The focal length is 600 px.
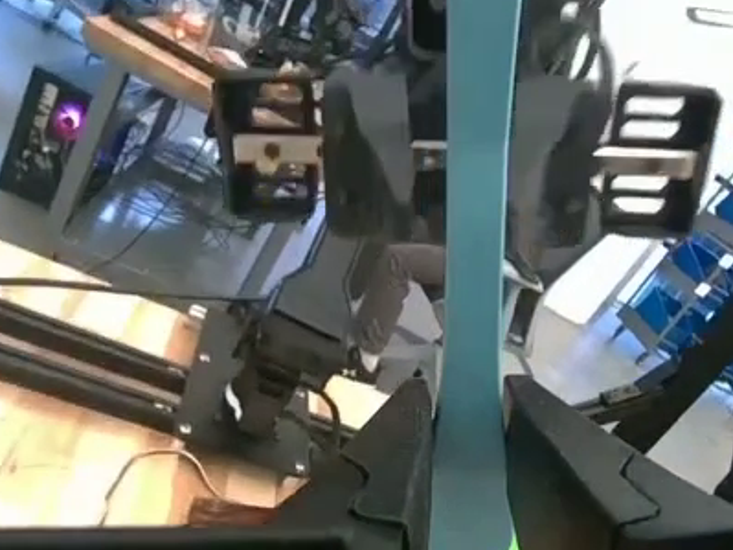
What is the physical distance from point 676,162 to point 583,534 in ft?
0.623

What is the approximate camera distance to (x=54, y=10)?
3.633 metres

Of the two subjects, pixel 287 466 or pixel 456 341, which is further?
pixel 287 466

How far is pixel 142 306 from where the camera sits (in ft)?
2.157

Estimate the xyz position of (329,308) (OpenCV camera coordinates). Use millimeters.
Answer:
(-30, 28, 509)

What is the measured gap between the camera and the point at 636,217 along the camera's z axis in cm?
22.4

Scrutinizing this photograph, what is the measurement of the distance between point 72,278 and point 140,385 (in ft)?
0.543

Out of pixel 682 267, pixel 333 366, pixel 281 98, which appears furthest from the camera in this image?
pixel 682 267

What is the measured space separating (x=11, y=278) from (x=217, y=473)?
274mm

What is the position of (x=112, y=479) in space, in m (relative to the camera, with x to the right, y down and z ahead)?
(-0.193, 0.156, 0.463)

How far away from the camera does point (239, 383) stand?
54.0cm

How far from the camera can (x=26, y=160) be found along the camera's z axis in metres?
2.112

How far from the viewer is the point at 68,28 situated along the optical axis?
367.7 centimetres

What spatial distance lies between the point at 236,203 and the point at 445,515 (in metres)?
0.169

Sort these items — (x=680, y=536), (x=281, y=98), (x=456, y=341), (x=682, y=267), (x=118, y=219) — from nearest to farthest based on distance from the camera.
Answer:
(x=680, y=536)
(x=456, y=341)
(x=281, y=98)
(x=118, y=219)
(x=682, y=267)

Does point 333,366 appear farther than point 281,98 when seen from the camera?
Yes

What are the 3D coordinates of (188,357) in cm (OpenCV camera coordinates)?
(-18.0, 8.5, 62.0)

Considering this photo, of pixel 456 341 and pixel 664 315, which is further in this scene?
pixel 664 315

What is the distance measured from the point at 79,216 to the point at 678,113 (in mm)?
2056

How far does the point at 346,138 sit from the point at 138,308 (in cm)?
51.3

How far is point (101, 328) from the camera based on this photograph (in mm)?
597

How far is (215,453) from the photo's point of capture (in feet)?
1.735

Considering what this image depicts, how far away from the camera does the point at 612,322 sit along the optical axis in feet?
14.328
